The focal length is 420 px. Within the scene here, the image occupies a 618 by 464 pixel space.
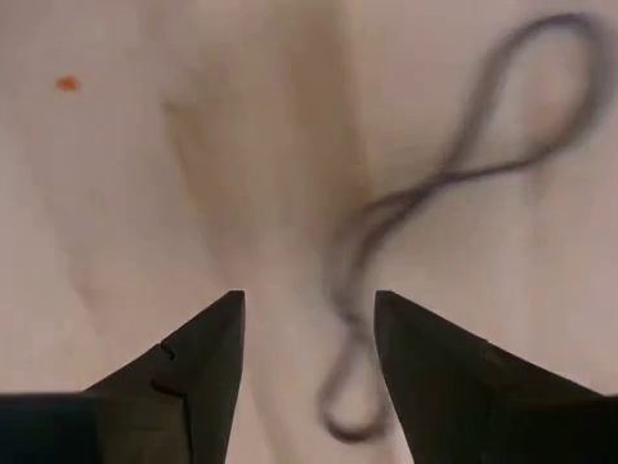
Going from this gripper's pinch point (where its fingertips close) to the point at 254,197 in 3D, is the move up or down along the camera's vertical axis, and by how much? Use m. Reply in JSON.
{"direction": "up", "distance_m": 0.029}

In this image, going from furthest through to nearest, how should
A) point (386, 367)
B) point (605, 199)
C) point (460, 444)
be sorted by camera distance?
1. point (605, 199)
2. point (386, 367)
3. point (460, 444)

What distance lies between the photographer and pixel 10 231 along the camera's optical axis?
0.406ft

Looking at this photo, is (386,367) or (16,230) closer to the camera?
(386,367)

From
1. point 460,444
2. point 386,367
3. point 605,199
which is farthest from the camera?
point 605,199

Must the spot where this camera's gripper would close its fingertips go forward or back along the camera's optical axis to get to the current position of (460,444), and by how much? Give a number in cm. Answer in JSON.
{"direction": "back", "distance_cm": 3.9}

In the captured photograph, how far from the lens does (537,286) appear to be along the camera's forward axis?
0.131 meters

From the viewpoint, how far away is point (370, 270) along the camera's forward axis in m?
0.129

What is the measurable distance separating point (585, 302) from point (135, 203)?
0.140 meters

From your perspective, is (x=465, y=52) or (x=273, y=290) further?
(x=273, y=290)

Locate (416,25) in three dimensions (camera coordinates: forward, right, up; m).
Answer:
(0.105, 0.026, 0.051)

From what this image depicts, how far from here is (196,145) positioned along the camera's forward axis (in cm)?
11.5

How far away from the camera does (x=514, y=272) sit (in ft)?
0.424

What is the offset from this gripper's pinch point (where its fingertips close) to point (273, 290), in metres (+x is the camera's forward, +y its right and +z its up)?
(0.022, -0.013, 0.001)

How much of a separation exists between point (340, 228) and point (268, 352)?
5.0 cm

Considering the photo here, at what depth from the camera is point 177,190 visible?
11.9 cm

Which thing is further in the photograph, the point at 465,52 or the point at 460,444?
the point at 465,52

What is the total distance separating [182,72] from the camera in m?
0.108

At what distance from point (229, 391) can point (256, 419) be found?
75 mm

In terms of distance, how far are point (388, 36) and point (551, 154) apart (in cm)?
5.4

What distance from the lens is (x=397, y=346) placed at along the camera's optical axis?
3.65 inches

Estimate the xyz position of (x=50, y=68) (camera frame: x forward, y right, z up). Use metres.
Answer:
(0.107, -0.070, 0.044)

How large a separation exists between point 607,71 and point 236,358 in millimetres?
114

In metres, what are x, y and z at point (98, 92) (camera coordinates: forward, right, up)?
(0.109, -0.058, 0.038)

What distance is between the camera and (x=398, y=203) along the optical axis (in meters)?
0.121

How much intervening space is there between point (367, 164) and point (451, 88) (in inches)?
1.11

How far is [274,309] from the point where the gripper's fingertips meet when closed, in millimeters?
28
